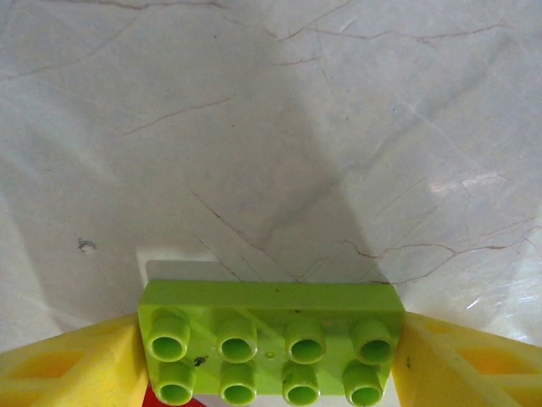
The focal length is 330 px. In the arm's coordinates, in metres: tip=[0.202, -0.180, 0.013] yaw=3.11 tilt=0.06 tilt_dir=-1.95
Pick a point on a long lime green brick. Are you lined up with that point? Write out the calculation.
Long lime green brick: at (238, 341)
Going straight down, the gripper lands at: (269, 330)
Error right in the picture ≈ -0.007 m
Error up in the picture ≈ 0.008 m (as if seen from straight overhead; perspective puts the point's pixel below the landing spot)
Picture right, in the arm's axes = (cos(yaw), sin(yaw)) = (cos(3.11), sin(3.11)) = (-1.000, 0.032)
Picture up, in the arm's axes = (-sin(yaw), cos(yaw)) = (-0.032, -1.000)
Move = error right * picture right + error up * picture up = -0.007 * (-1.000, 0.032) + 0.008 * (-0.032, -1.000) = (0.007, -0.008) m
Target = tip + move = (0.202, -0.180) + (0.007, -0.008) = (0.209, -0.188) m
Length of the move = sqrt(0.007^2 + (-0.008)^2) = 0.011 m
Lined up (within 0.02 m)? 0.011 < 0.02, so yes
